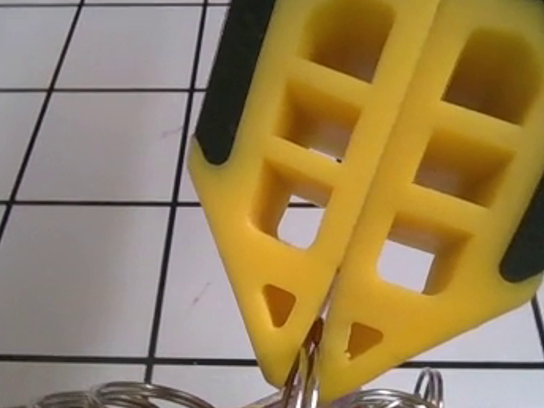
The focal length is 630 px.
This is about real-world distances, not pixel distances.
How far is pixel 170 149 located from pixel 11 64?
153 millimetres

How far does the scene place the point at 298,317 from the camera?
0.301ft

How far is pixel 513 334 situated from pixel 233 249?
268mm

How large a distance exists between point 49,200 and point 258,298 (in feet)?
1.038

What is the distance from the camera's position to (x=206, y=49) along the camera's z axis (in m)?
0.464

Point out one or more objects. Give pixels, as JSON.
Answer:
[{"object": "keyring", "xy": [299, 400]}]

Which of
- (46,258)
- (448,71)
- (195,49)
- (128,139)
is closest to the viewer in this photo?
(448,71)

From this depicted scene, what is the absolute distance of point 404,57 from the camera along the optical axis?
0.080 metres

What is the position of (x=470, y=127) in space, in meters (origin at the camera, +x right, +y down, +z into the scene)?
(0.026, -0.010, 0.080)

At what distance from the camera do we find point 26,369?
31.4 cm

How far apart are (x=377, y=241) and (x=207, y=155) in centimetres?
2.7

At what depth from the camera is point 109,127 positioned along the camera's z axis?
417 mm

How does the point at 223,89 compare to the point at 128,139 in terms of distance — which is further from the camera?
the point at 128,139

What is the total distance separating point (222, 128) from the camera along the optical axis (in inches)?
3.52

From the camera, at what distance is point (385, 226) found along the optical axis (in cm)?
8.8

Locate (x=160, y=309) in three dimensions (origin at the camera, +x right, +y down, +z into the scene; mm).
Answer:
(-59, 56, 333)

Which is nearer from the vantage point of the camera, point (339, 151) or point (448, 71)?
point (448, 71)

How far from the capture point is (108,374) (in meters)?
0.311
